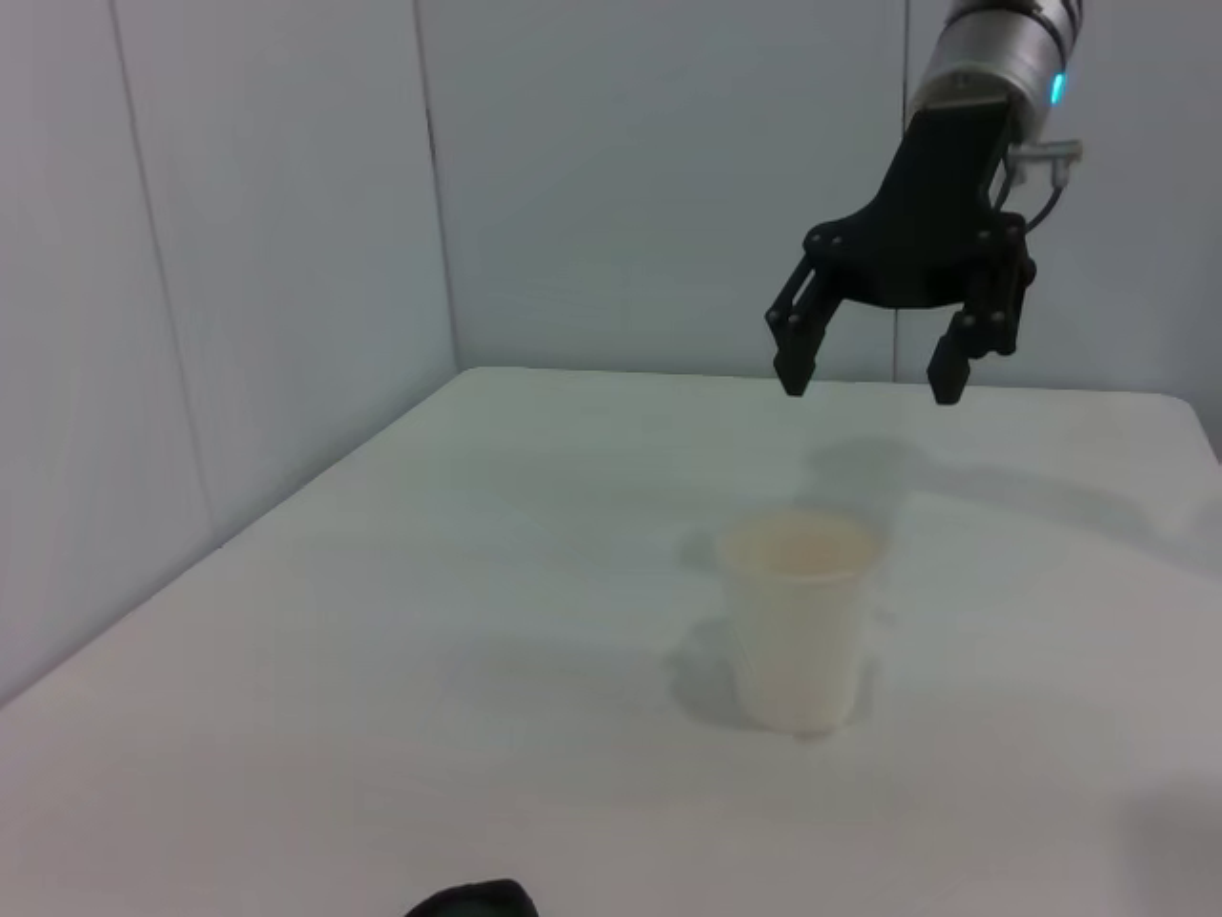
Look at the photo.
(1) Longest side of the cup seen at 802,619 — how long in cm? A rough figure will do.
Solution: Around 10 cm long.
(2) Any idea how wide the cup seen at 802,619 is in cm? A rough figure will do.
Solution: Roughly 6 cm.
